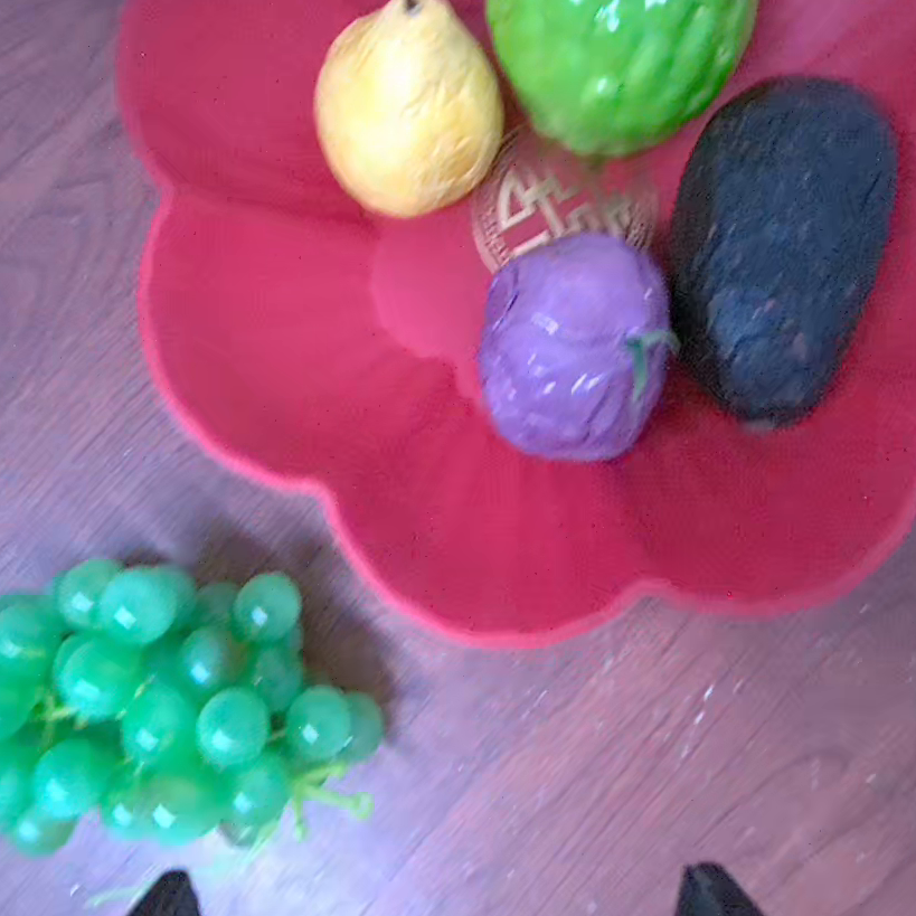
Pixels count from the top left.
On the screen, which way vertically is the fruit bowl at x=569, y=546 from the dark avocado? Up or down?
Down.
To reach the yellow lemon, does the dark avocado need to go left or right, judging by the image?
Left.
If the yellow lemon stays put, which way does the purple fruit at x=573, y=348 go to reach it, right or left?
Left.
